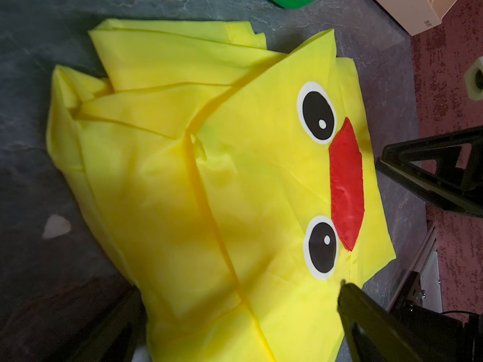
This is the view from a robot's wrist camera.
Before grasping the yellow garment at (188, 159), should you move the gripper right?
No.

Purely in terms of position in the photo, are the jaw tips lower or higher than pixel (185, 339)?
Higher.

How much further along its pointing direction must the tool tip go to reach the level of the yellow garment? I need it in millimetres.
29 millimetres.

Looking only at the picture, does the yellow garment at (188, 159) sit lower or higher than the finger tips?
Higher.

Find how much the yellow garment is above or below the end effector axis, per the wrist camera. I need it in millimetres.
Up 52 millimetres.

